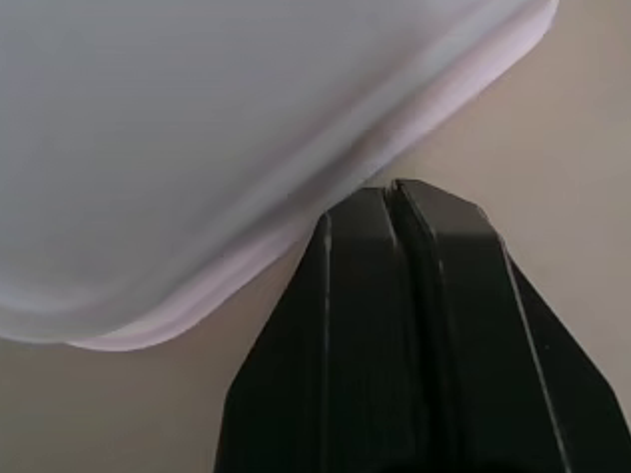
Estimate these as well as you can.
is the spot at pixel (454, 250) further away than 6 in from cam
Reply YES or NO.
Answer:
NO
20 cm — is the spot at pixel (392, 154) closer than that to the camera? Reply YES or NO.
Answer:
YES
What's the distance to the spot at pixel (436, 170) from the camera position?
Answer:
I'd estimate 9.2 cm.
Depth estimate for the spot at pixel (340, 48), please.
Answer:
Looks like 8.5 cm.
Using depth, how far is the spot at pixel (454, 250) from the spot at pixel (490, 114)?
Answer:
2.9 cm
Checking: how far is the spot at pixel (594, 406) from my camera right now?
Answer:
About 6.1 cm.
